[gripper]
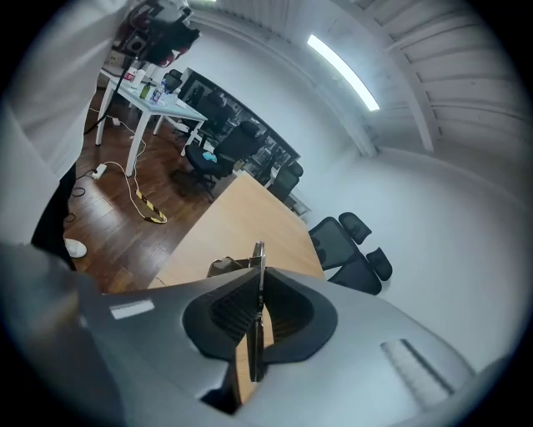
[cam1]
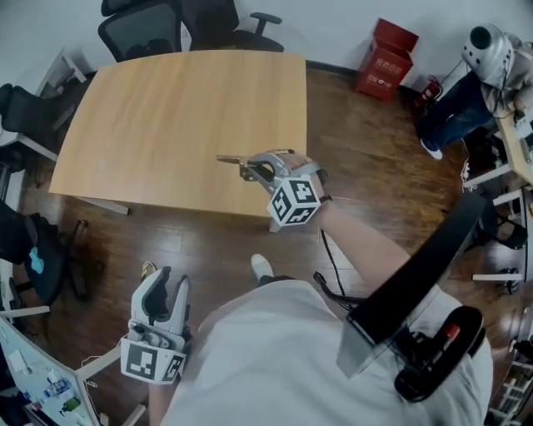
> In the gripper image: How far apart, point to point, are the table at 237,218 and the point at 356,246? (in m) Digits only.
0.84
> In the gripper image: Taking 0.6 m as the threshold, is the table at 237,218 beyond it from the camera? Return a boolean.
false
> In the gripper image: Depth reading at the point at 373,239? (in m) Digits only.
1.02
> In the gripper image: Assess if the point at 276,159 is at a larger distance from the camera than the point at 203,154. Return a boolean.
true
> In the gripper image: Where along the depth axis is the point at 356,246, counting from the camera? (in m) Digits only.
0.77
